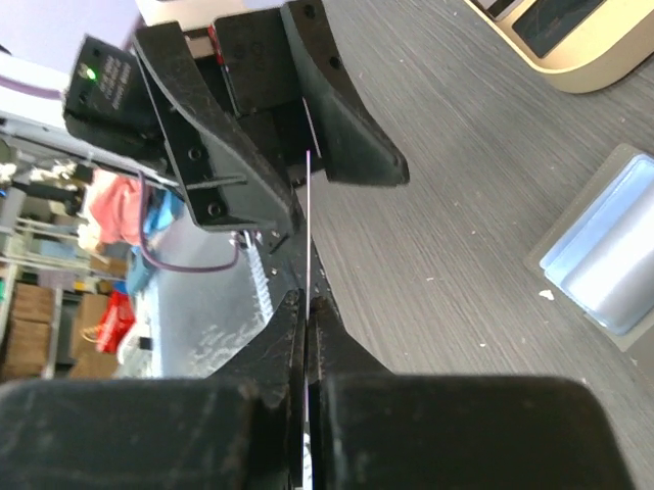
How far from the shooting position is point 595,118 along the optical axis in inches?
12.68

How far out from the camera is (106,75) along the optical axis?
0.267 m

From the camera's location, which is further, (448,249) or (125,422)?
(448,249)

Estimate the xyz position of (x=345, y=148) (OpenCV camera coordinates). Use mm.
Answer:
(10, -50, 230)

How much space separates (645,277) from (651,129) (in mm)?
103

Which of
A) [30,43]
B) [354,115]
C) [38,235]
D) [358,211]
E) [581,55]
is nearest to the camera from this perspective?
[354,115]

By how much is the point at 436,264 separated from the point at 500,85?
6.61 inches

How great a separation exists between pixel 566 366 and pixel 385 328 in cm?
16.8

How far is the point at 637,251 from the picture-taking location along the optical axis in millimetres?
265

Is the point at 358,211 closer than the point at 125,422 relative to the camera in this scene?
No

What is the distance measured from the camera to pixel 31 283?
152.34 inches

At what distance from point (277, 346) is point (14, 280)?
4.595 metres

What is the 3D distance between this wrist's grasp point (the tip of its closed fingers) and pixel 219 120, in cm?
9.8

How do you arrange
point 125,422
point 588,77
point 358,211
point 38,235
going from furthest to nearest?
point 38,235, point 358,211, point 588,77, point 125,422

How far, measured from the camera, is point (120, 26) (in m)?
0.714

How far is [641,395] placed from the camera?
0.262 meters

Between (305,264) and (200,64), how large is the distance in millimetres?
357

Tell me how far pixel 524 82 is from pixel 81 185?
4.414 feet

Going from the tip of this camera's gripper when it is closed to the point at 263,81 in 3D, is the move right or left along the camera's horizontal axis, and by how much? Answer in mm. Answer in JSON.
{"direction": "left", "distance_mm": 28}

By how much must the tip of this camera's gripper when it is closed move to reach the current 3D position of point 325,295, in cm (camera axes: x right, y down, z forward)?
(0.4, 3.9, 36.4)

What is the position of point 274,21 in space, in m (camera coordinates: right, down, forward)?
(-0.028, -0.118, 0.234)

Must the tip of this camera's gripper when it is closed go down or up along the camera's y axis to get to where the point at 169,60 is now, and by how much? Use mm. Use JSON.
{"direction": "up", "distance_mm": 104}

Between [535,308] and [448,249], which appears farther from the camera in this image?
[448,249]

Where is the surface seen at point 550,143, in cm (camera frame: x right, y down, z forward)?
(17.2, -7.9, 34.4)

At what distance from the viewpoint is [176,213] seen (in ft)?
3.137

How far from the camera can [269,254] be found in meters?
0.619

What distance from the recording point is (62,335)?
3835 millimetres
